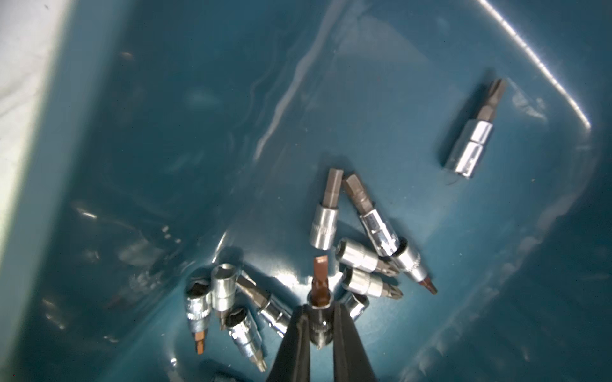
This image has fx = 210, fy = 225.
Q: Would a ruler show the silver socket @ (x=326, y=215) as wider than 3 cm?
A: no
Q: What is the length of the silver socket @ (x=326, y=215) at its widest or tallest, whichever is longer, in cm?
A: approx. 1.9 cm
